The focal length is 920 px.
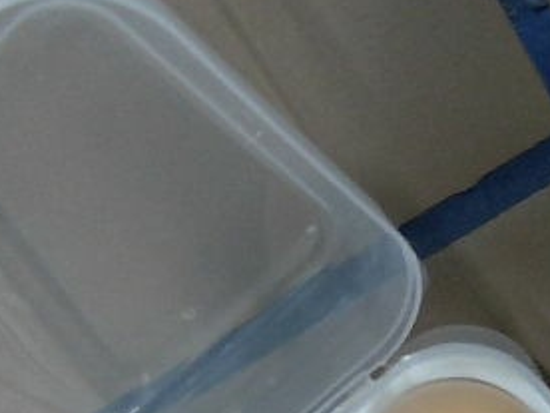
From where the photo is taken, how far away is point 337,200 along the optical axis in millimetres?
228

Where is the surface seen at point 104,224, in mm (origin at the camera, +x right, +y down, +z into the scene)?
(-42, 5, 240)

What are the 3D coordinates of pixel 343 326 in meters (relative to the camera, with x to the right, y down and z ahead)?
(0.016, 0.029, 0.222)

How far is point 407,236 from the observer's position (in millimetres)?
226

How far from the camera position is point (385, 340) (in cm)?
21.2

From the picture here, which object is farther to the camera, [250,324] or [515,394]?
[250,324]

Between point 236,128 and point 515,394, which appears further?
point 236,128

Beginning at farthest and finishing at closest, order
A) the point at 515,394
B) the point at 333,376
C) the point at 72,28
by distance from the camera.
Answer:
the point at 72,28
the point at 333,376
the point at 515,394

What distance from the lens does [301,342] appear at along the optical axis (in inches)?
8.95

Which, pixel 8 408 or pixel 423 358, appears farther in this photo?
pixel 8 408

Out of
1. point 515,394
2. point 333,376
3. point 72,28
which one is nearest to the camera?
point 515,394

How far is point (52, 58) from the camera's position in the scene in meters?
0.24

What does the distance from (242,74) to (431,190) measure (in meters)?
0.05

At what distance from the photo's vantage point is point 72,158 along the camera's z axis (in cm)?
24.0

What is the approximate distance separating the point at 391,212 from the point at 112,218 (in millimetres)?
70

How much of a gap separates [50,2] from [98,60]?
0.057 ft

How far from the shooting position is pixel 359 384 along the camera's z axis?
0.20 m

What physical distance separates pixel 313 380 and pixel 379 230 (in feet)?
0.13

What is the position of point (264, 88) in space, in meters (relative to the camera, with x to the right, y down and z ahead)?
(-0.002, -0.028, 0.230)

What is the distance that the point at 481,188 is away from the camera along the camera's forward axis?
0.726 feet

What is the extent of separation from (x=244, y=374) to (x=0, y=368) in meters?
0.07

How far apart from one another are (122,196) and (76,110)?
2.3cm

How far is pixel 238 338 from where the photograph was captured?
0.23 metres
